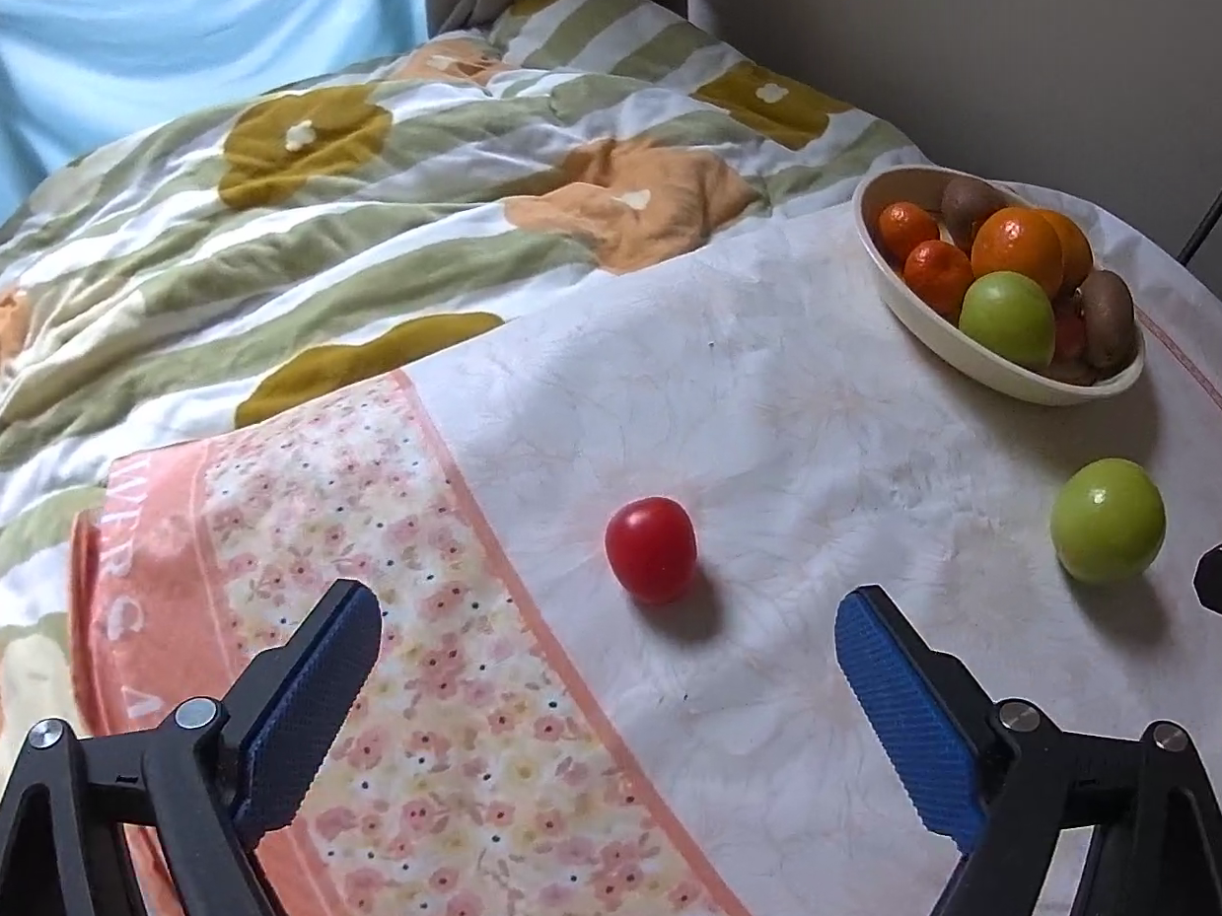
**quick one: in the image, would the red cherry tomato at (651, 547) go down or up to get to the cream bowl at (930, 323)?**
up

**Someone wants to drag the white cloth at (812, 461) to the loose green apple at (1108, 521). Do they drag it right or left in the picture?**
right

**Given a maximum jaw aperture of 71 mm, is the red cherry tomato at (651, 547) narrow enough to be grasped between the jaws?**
Yes.

